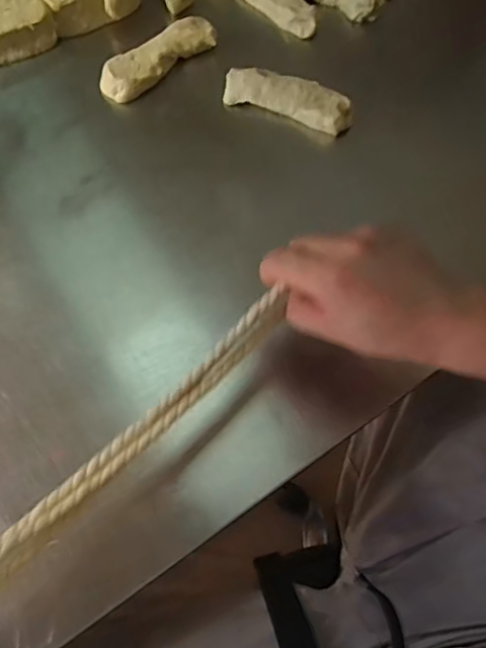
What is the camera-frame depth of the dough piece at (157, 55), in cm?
62.9
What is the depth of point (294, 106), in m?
0.588
